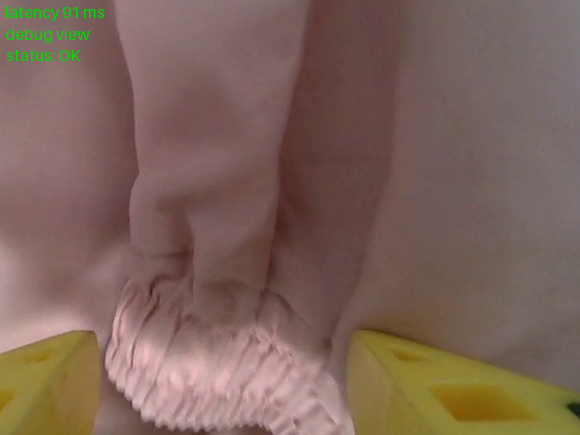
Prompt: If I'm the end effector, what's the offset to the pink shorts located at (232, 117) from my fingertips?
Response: 0.1 inches to the right, then 1.7 inches up, then 0.7 inches forward

